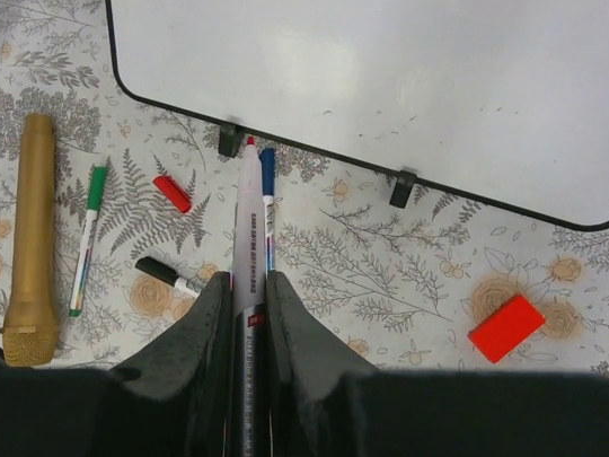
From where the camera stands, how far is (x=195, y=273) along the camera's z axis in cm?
42.7

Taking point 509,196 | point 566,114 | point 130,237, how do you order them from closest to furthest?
1. point 566,114
2. point 509,196
3. point 130,237

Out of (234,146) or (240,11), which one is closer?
(240,11)

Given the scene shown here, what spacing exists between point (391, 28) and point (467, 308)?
0.720 ft

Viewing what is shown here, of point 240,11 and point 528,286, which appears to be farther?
point 528,286

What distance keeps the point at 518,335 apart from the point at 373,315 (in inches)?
4.17

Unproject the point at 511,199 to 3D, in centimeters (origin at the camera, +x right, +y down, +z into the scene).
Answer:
(15.1, -2.2, 37.7)

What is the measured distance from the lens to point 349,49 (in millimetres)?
345

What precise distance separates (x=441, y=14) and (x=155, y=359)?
30.5 cm

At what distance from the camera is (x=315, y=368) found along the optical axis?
0.077 meters

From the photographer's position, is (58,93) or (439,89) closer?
(439,89)

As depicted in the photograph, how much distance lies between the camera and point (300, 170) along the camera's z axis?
1.405 feet

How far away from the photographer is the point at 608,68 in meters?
0.307

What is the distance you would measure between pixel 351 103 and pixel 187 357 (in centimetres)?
31.7

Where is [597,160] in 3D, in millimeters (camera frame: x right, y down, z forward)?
(191, -45, 341)

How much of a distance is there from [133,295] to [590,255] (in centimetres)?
37.6

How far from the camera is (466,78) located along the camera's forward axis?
334 mm

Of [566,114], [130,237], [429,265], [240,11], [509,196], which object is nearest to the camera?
[566,114]

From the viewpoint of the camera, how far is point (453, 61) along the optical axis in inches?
13.02

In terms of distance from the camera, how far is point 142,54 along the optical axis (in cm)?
40.0

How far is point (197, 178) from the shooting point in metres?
0.438

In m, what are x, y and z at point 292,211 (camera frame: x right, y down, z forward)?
(-0.012, -0.015, 0.425)

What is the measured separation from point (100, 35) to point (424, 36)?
324 millimetres
